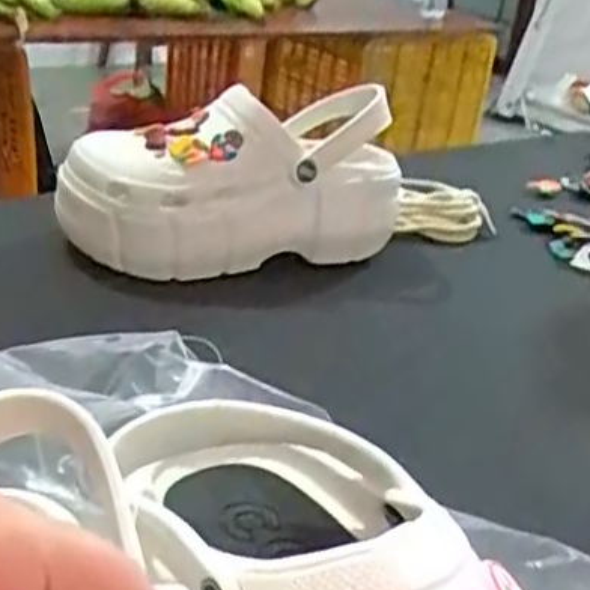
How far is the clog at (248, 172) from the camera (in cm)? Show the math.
Edges: (53, 203), (399, 163)
Physical span: about 24.9 cm
Apparent span = sqrt((399 - 53)^2 + (203 - 163)^2) = 348 px
Focal length: about 920 px
Distance = focal length * physical span / apparent span = 920 * 24.9 / 348 = 65.8 cm
